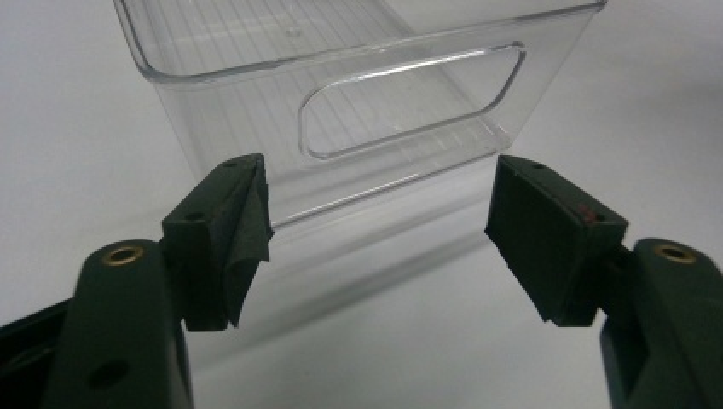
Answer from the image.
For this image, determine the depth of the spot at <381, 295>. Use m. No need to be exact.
0.14 metres.
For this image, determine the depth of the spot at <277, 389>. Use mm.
119 millimetres.
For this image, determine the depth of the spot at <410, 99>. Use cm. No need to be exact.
21 centimetres.
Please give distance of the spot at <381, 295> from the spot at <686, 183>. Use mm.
182 millimetres.
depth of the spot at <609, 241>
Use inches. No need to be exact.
3 inches.
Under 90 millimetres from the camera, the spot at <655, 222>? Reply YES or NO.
NO.
